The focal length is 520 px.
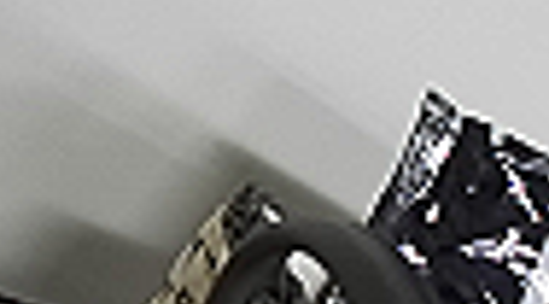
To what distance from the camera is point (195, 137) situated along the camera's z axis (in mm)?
389

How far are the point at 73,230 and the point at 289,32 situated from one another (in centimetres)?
21.6

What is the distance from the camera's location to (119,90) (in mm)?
356

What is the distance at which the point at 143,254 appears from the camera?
0.414 m

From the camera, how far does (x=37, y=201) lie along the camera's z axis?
0.368 metres

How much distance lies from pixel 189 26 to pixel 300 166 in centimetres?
14.9

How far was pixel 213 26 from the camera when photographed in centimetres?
35.7

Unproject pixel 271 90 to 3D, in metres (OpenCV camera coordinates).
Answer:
(-0.002, -0.046, 0.394)

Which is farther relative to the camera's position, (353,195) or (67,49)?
(353,195)

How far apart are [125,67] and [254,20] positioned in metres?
0.094

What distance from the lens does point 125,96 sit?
35.9cm

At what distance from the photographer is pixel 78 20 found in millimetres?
326

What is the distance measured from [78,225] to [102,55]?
0.130 meters

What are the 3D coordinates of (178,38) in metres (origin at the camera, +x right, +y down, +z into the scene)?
(-0.065, -0.077, 0.352)

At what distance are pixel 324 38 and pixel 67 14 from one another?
0.179 meters

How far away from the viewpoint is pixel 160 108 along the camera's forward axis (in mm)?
371

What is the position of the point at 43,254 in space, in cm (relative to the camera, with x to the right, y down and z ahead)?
(-17.1, 7.6, 38.5)

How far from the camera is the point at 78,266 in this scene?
1.310 ft

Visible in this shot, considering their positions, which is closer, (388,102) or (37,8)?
(37,8)

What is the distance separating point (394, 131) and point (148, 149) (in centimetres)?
20.5
